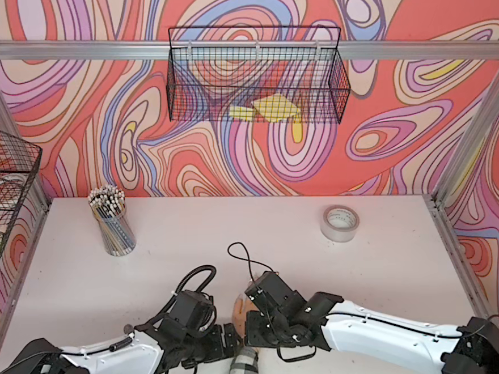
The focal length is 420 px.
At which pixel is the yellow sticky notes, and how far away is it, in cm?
(277, 108), 93.1 cm
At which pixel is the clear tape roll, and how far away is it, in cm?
(339, 223), 116.2 cm
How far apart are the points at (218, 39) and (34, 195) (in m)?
0.686
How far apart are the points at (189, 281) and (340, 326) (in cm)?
27.5
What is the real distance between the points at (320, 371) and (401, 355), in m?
0.410
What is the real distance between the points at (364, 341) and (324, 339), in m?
0.066
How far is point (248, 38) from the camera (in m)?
0.925
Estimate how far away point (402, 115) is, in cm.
106.7
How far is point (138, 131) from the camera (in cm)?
110.0
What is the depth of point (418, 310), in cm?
100.2
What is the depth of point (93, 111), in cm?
104.9
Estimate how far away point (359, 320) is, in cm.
57.8
